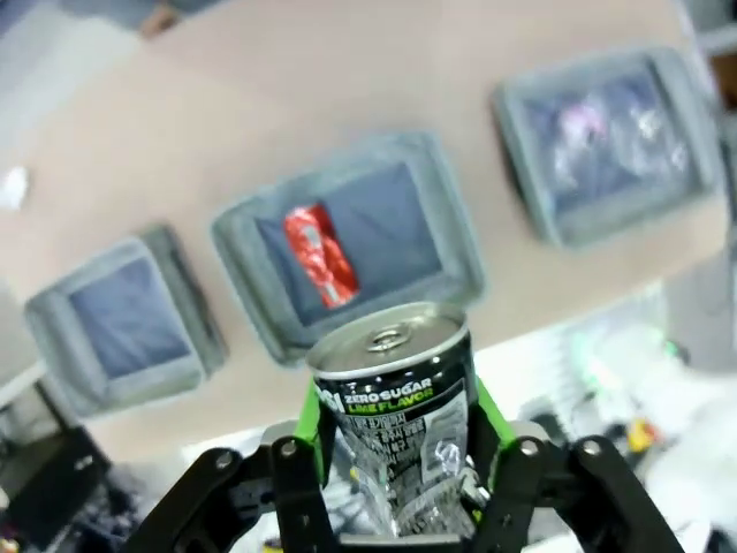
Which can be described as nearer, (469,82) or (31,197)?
(469,82)

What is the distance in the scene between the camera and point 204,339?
1.749 feet

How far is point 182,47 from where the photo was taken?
473 millimetres

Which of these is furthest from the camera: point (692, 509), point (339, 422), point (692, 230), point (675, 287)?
point (675, 287)

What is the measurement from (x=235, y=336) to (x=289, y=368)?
120 millimetres

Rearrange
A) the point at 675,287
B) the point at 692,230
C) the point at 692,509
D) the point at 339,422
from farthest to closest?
the point at 675,287
the point at 692,230
the point at 692,509
the point at 339,422

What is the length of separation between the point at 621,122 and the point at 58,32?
2.01 m

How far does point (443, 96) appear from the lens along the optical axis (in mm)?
483

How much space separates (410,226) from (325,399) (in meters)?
0.43

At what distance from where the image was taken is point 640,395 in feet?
1.85

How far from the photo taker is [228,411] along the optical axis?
2.039 ft

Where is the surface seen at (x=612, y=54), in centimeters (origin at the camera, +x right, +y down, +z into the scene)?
(30.1, -28.3, 39.1)

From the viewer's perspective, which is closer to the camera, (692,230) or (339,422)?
(339,422)

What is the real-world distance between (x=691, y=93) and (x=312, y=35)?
51.0 cm

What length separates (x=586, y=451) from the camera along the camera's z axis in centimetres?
9.5

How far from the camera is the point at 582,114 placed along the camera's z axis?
17.06 inches

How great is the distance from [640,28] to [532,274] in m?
0.41

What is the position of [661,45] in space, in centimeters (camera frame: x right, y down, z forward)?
(38.4, -31.4, 37.7)

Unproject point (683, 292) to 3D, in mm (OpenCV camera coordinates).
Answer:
(1361, 12, 1431)

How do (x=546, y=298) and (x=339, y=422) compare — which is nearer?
(x=339, y=422)

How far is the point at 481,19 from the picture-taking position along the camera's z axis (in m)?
0.45

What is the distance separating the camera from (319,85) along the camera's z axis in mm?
486

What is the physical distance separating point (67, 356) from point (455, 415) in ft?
2.27
